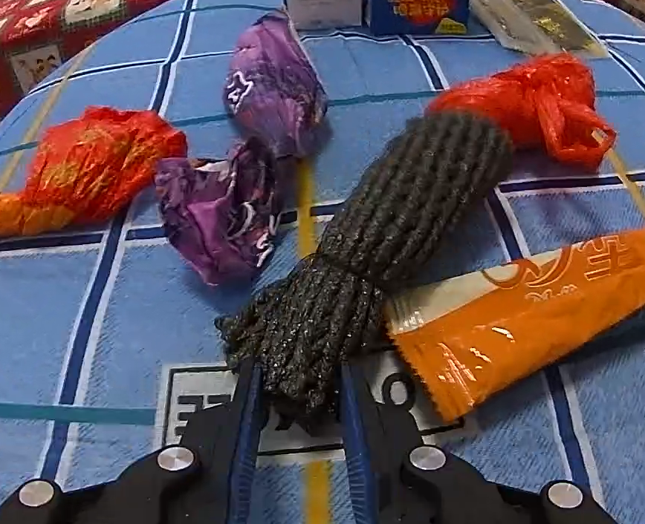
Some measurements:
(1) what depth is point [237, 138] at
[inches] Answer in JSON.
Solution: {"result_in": 8.4}
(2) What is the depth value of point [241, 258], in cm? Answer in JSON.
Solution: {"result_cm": 15.2}
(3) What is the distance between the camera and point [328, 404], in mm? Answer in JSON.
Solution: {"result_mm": 118}
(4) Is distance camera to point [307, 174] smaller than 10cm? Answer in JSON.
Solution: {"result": false}
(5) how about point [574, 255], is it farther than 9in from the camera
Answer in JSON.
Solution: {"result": false}
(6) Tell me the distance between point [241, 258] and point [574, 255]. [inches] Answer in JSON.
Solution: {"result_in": 4.7}
